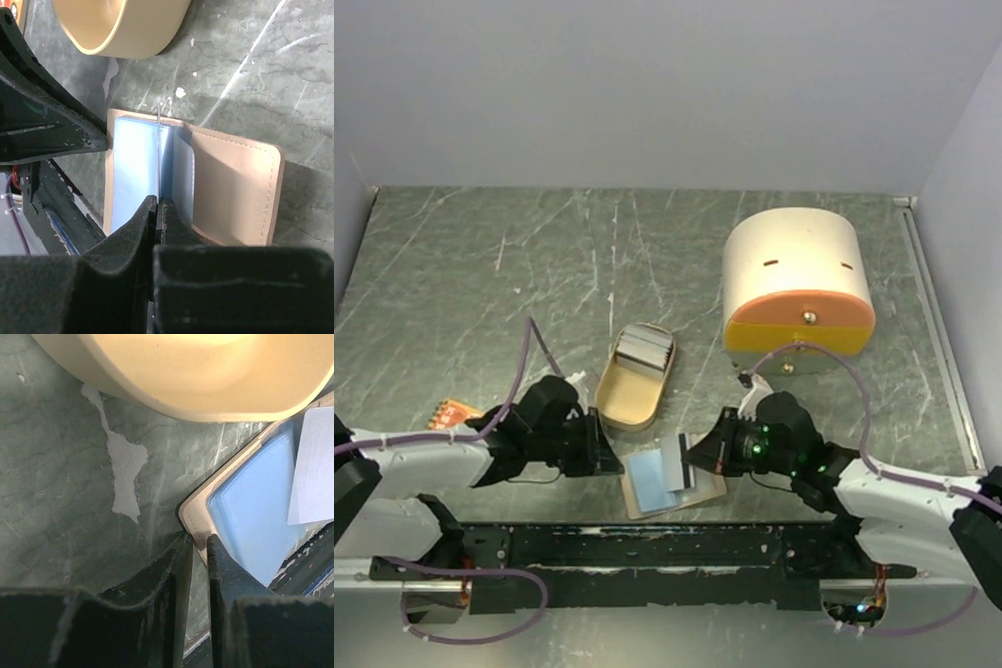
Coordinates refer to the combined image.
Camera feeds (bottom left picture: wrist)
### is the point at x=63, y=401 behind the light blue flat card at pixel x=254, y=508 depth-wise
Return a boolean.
false

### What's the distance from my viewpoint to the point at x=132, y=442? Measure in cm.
11.6 cm

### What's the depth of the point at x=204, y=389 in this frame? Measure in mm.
115 mm

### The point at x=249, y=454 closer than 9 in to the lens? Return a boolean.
true

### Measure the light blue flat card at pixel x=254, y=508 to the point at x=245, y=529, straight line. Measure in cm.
1.3 cm

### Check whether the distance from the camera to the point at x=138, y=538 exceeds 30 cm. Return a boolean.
false

